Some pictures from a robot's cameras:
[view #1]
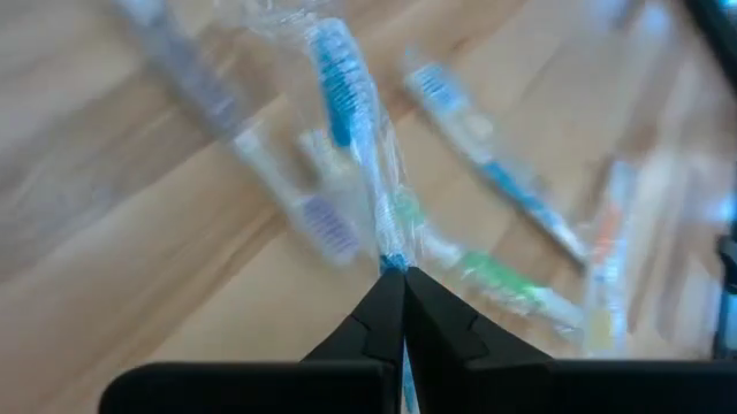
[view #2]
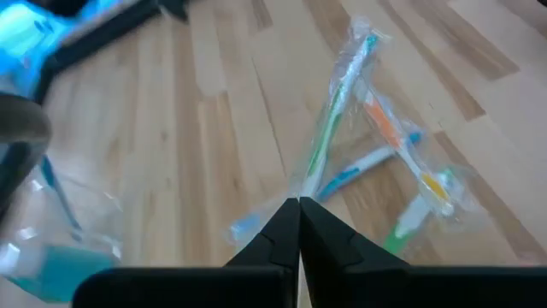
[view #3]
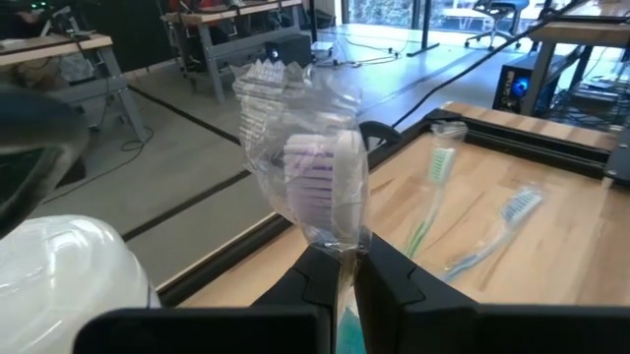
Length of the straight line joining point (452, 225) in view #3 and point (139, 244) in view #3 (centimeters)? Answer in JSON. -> {"estimate_cm": 174.2}
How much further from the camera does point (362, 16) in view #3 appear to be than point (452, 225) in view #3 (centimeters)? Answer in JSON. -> {"estimate_cm": 455.8}
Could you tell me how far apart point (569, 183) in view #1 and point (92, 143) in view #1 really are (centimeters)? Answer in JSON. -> {"estimate_cm": 26.8}
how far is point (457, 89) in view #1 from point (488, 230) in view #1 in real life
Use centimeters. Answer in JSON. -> {"estimate_cm": 8.5}
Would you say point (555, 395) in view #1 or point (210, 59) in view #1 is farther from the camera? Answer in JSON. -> {"estimate": "point (210, 59) in view #1"}
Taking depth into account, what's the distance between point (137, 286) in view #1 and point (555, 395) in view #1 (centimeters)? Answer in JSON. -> {"estimate_cm": 12.7}
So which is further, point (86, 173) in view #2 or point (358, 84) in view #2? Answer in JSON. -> {"estimate": "point (86, 173) in view #2"}
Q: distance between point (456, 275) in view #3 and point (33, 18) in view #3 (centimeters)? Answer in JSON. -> {"estimate_cm": 326.2}
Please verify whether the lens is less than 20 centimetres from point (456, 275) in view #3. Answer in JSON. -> {"estimate": false}
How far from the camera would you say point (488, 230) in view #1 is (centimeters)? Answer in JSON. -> {"estimate_cm": 20.8}
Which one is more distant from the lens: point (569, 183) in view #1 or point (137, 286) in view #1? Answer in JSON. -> {"estimate": "point (569, 183) in view #1"}
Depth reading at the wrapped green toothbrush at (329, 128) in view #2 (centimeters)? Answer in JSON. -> {"estimate_cm": 27.5}
